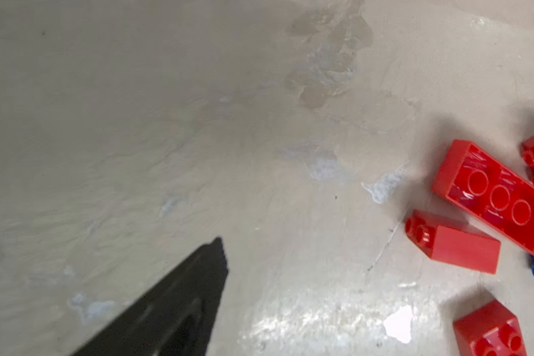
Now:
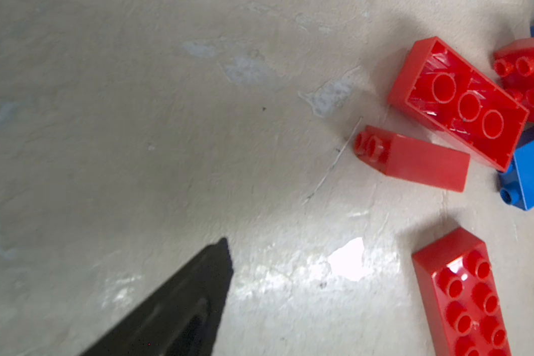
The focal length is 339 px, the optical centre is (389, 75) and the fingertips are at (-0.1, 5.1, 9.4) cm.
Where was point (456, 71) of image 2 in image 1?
[488, 167]
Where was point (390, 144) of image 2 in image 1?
[435, 232]
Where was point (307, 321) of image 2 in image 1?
out of view
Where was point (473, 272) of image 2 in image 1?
[506, 344]
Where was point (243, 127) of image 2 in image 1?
[320, 212]
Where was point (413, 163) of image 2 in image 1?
[453, 249]
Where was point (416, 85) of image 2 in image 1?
[455, 181]
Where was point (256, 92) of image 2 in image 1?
[330, 184]
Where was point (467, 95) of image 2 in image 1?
[498, 188]
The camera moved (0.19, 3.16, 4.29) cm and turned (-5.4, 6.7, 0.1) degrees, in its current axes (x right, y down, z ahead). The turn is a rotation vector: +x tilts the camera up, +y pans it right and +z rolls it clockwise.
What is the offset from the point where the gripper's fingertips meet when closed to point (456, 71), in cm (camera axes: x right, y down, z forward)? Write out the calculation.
Same point in image 1: (488, 167)
Lens distortion: small, but non-square pixels can throw off triangulation
Depth ≈ 16.0 cm
Right of the camera = (x - centre x) * depth / focal length = (456 - 389) * 16.0 / 339 = 3.2 cm
Down from the camera = (y - centre y) * depth / focal length = (71 - 75) * 16.0 / 339 = -0.2 cm
From the fingertips = (right, down, depth) - fingertips = (3.2, -0.2, 16.0) - (-0.1, 5.1, 9.4) = (3.3, -5.3, 6.6) cm
Would closing now pinch that exact spot? no
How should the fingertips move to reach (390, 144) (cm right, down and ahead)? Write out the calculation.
Same point in image 1: (435, 232)
Lens distortion: small, but non-square pixels can throw off triangulation
Depth ≈ 13.0 cm
Right of the camera ≈ 0.1 cm
Down from the camera ≈ 2.5 cm
From the fingertips = (right, down, depth) - fingertips = (0.1, 2.5, 13.0) - (-0.1, 5.1, 9.4) = (0.2, -2.6, 3.6) cm
Would closing now pinch that exact spot? no
